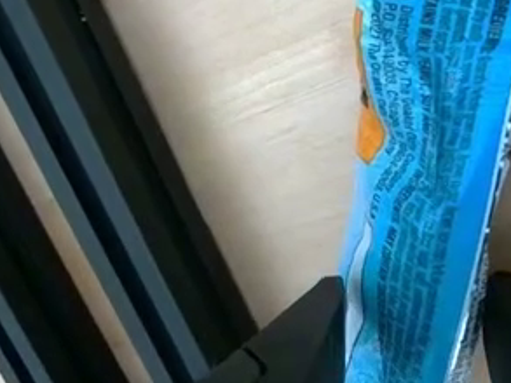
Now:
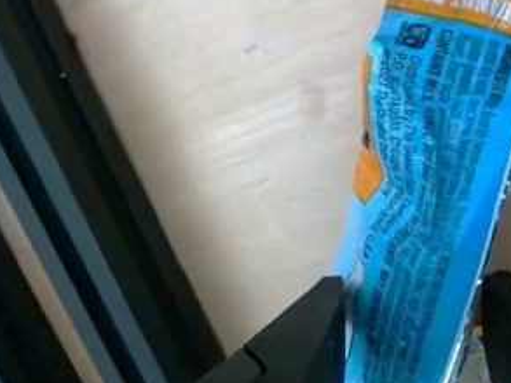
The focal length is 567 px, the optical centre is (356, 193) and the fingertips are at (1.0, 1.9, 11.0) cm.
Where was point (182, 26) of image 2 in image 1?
out of view
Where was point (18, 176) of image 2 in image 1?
[40, 126]
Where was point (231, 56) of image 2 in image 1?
out of view
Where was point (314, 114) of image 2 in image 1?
[343, 57]
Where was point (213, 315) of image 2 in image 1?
[239, 273]
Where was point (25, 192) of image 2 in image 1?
[48, 143]
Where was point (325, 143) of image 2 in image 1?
[352, 89]
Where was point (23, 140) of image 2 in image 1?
[44, 85]
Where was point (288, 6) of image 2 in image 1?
out of view
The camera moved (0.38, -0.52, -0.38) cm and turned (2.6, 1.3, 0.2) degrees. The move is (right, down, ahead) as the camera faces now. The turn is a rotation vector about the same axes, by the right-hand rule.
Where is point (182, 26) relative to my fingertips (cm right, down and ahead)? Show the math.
Same point in image 1: out of view, so can't triangulate
Estimated depth ≈ 11.7 cm
Right of the camera = (x − centre x) × depth ÷ focal length = (182 − 356) × 11.7 ÷ 567 = -3.6 cm
Down from the camera = (y − centre y) × depth ÷ focal length = (26 − 193) × 11.7 ÷ 567 = -3.4 cm
From the fingertips = (right, down, depth) − fingertips = (-3.6, -3.4, 11.7) − (1.0, 1.9, 11.0) = (-4.6, -5.3, 0.7) cm
Between the fingers? no
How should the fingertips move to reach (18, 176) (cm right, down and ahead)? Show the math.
Same point in image 1: (40, 126)
Lens distortion: small
With the camera's turn undone = (40, 126) rotated by (-2.6, -1.3, -0.2) degrees = (24, 152)
Disparity in y = 152 − 176 = -24 px
Pixels from centre = 152 − 193 = -41 px
Depth = (focal length × move down − pixels from centre × move ahead) ÷ disparity = (567 × (-0.52) − (-41) × (-0.38)) ÷ (-24) = (-294.84 − 15.58) ÷ (-24) = -310.42 ÷ (-24) = 12.9 cm
Right of the camera = (x − centre x) × depth ÷ focal length = (18 − 356) × 12.9 ÷ 567 = -7.7 cm
Down from the camera = (y − centre y) × depth ÷ focal length = (176 − 193) × 12.9 ÷ 567 = -0.4 cm
From the fingertips = (right, down, depth) − fingertips = (-7.7, -0.4, 12.9) − (1.0, 1.9, 11.0) = (-8.7, -2.3, 1.9) cm
Between the fingers? no
